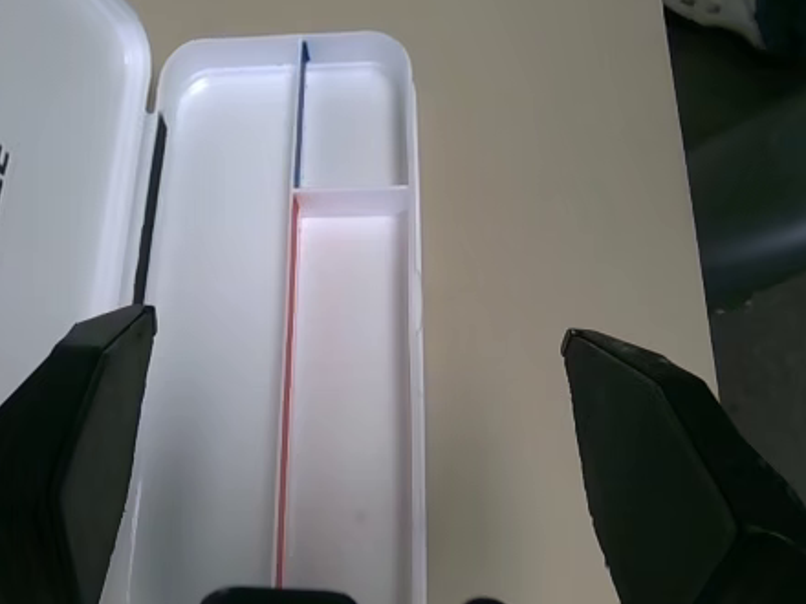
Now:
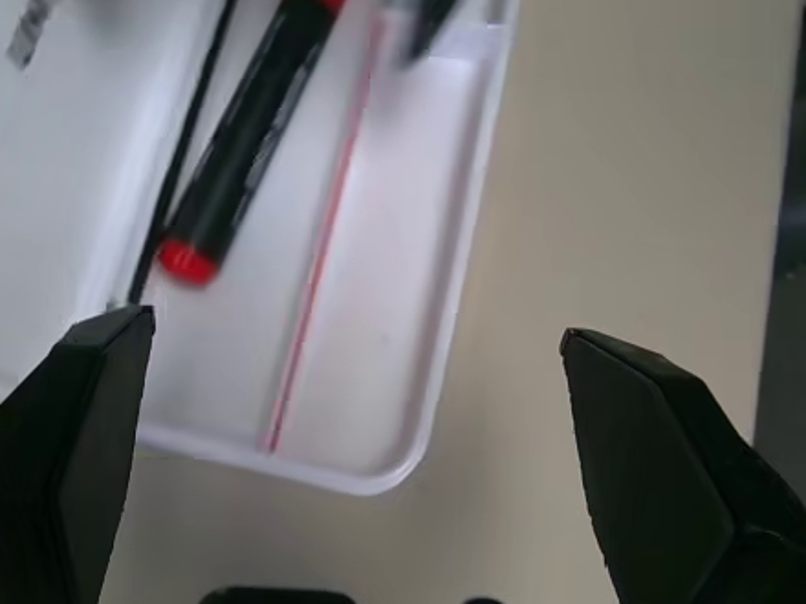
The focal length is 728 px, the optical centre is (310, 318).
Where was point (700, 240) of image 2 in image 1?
[637, 336]
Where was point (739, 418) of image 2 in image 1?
hidden
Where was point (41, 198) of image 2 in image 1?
hidden
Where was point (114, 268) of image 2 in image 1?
hidden
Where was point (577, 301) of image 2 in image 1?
[538, 420]
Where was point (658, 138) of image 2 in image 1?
[575, 246]
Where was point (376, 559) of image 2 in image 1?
out of view
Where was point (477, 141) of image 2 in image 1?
[409, 288]
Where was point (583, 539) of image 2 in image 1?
out of view
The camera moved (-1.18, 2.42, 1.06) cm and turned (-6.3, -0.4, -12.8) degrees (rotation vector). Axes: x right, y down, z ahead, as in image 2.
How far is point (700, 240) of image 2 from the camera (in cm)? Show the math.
Same point in image 1: (637, 336)
Lens distortion: small
Without the rotation = (637, 336) rotated by (6.3, 0.4, 12.8) degrees = (639, 329)
Disparity in y = 329 - 240 = 89 px
Pixels from centre = 329 - 318 = 11 px
Depth = (focal length * move down - pixels from centre * move ahead) / disparity = (728 * 2.42 - 11 * 1.06) / 89 = (1761.76 - 11.66) / 89 = 1750.1 / 89 = 19.7 cm
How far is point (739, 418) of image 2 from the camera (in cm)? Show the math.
Same point in image 1: hidden, so can't triangulate
Depth ≈ 18.0 cm
